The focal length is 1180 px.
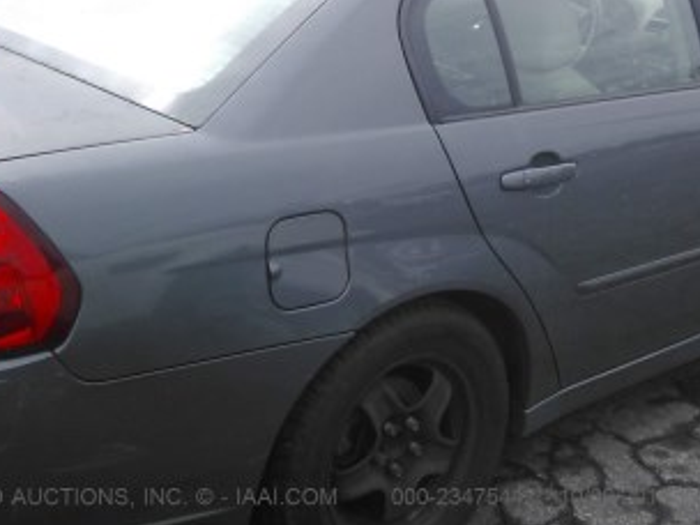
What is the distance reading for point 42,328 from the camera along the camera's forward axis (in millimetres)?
2110

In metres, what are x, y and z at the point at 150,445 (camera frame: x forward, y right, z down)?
(2.27, -0.38, 0.35)

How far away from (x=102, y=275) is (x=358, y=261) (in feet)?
1.79

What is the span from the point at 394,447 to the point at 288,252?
64cm

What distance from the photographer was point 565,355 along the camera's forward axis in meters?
2.97

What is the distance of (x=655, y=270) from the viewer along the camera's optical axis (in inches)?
121

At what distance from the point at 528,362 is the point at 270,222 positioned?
896 mm

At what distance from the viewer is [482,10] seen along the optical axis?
2798mm

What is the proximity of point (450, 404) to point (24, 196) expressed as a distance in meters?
1.17

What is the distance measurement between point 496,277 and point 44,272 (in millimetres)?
1051

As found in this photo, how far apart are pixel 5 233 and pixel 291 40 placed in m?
0.76

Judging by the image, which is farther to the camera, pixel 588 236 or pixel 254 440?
pixel 588 236

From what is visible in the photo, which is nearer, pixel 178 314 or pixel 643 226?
pixel 178 314

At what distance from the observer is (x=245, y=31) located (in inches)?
101

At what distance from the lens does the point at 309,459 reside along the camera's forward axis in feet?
8.19

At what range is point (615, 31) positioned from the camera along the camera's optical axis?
3112 mm

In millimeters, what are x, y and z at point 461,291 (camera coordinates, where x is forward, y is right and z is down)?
(2631, 250, 64)

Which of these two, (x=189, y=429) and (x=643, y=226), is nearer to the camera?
(x=189, y=429)

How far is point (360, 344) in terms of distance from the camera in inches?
97.6

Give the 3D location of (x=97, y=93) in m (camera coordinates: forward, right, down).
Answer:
(2.53, -0.54, -0.36)

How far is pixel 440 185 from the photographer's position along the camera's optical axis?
2.55 meters
